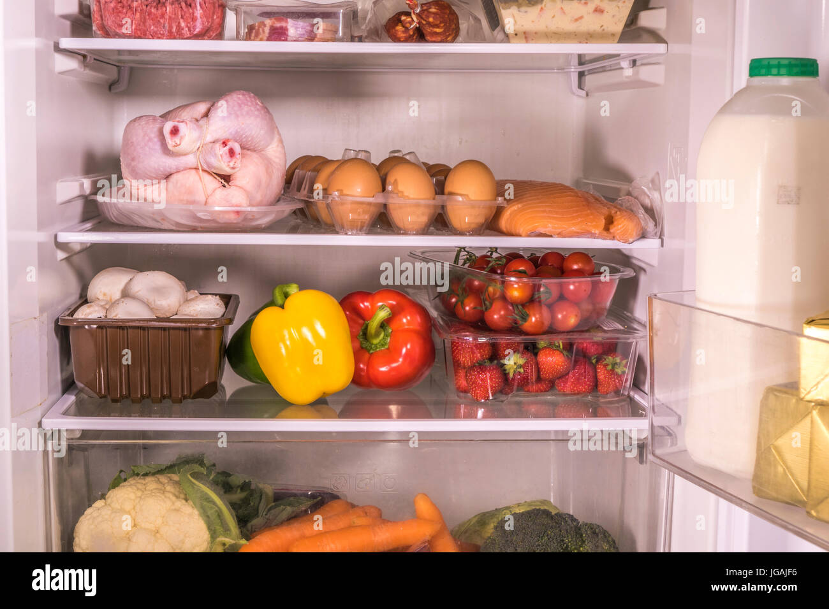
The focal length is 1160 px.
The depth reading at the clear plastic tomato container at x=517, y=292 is 37.7 inches.
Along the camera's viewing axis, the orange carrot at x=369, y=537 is 38.7 inches out.
